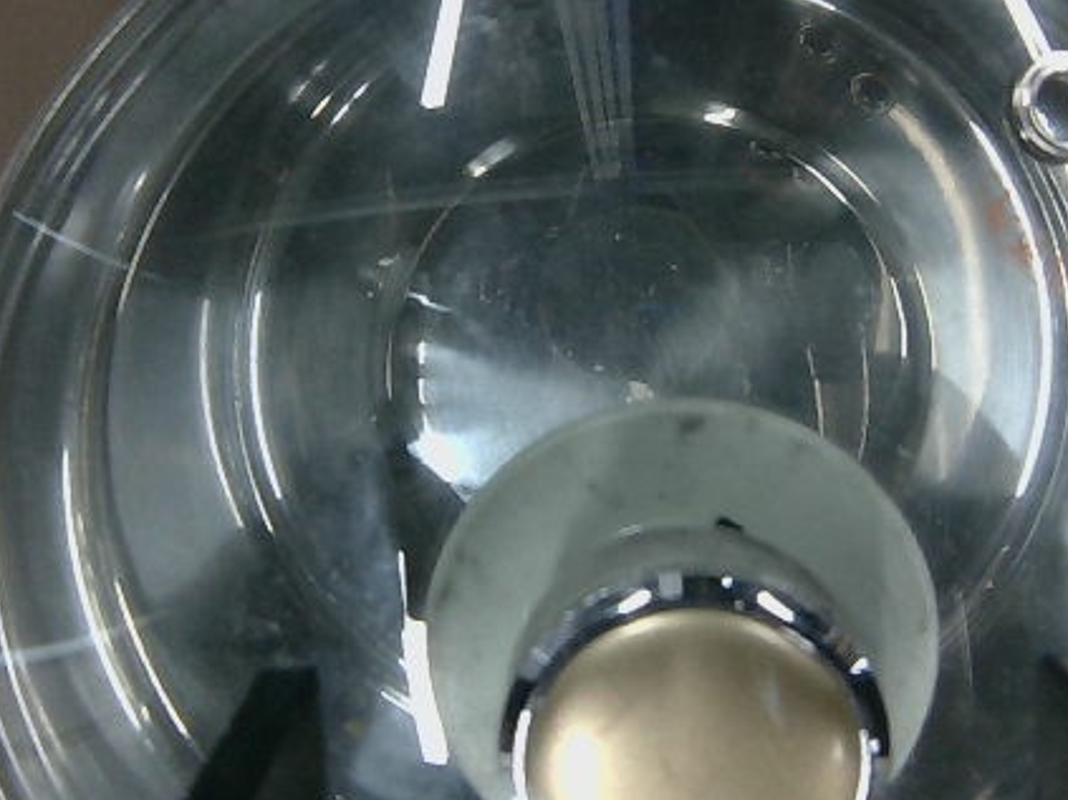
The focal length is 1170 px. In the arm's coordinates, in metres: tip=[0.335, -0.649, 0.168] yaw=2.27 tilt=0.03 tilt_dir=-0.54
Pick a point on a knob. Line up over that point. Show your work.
Knob: at (690, 753)
Going straight down, the gripper lands at: (669, 684)
Gap right in the image ≈ 0.001 m
Gap up in the image ≈ 0.006 m (measured parallel to the ground, though from here the point appears below the landing spot)
Image right, in the arm's axes = (cos(yaw), sin(yaw)) = (cos(2.27), sin(2.27)) = (-0.644, 0.765)
Image up, in the arm's axes = (-sin(yaw), cos(yaw)) = (-0.765, -0.644)
Move = gap right × image right + gap up × image up = 0.001 × (-0.644, 0.765) + 0.006 × (-0.765, -0.644) = (-0.005, -0.003) m
Target = tip + move = (0.335, -0.649) + (-0.005, -0.003) = (0.330, -0.652) m
Distance to move = √((-0.005)² + (-0.003)²) = 0.006 m
Lined up to begin with (within 0.02 m)? 0.006 < 0.02, so yes
